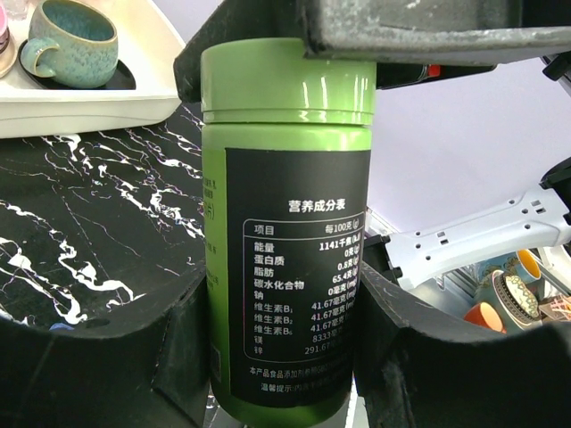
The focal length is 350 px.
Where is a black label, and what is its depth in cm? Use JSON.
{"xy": [298, 202], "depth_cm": 8.5}
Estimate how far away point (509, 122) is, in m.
0.611
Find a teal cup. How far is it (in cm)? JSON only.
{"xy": [72, 46], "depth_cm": 43.9}
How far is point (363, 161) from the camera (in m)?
0.093
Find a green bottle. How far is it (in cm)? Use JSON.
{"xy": [286, 137], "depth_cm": 8.1}
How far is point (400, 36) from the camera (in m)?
0.070
